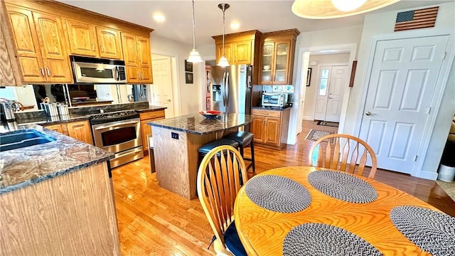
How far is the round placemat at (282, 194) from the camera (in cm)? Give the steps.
Edges: (245, 185), (310, 203)
Actual size: about 39.8 cm
Apparent size = sqrt((310 - 245)^2 + (203 - 185)^2) = 67 px
Focal length: about 180 px
Distance from the camera = focal length * actual size / apparent size = 180 * 39.8 / 67 = 106.9 cm
